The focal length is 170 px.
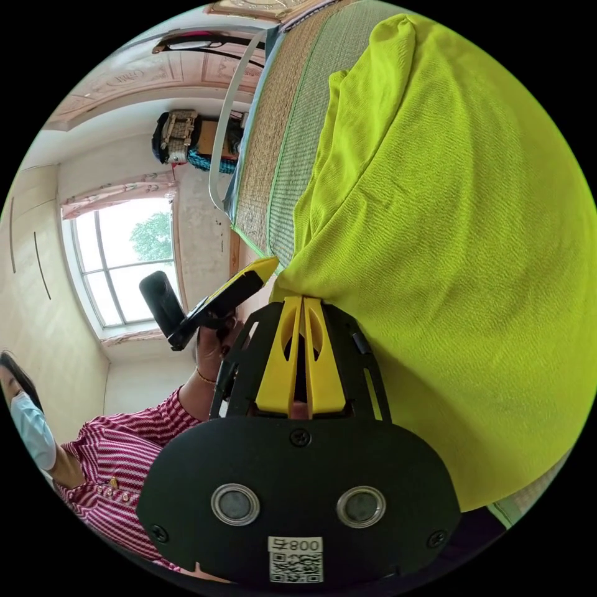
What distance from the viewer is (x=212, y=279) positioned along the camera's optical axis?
255.7cm

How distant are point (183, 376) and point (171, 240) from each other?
2.39 metres

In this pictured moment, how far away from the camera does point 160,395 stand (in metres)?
2.23

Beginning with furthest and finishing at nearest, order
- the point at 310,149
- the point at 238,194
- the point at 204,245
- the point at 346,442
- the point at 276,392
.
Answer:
the point at 204,245 → the point at 238,194 → the point at 310,149 → the point at 276,392 → the point at 346,442

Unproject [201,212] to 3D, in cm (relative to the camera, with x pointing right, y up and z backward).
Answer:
(-132.2, 120.0, -192.0)

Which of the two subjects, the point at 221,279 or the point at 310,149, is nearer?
the point at 310,149

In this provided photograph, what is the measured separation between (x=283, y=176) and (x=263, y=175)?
4.00 inches

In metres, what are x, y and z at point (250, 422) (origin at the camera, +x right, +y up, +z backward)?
(-0.016, -0.038, -0.047)

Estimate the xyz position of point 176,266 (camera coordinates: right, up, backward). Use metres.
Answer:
(-1.847, 0.537, -2.178)

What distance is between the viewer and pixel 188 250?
6.968 feet

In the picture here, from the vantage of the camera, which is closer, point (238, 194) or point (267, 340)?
point (267, 340)

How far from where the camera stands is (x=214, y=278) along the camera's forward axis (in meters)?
2.56

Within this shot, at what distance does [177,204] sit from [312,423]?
2.64 metres

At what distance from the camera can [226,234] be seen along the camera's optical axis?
225.2cm

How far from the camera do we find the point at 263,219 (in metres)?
0.32

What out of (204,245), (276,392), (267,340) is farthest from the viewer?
(204,245)

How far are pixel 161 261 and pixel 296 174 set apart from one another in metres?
2.93

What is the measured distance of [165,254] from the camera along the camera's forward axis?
2112 mm

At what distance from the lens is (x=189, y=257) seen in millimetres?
2182

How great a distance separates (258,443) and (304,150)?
29.8cm

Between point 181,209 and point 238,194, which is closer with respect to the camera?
point 238,194

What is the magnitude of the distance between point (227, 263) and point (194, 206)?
99.2cm

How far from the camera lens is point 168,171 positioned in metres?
1.36
